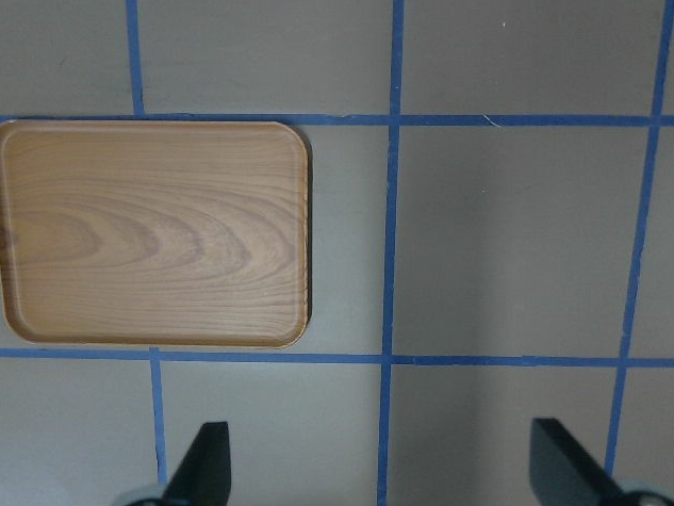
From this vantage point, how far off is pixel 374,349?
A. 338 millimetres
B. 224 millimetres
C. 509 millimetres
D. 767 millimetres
C.
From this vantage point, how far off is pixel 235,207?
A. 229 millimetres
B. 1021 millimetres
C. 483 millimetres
C.
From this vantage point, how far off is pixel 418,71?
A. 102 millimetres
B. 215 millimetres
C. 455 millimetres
C.
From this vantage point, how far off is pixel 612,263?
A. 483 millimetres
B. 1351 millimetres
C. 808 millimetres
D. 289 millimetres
A.
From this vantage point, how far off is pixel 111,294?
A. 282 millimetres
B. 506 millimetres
B.
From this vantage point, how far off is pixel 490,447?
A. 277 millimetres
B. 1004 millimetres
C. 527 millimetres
C.
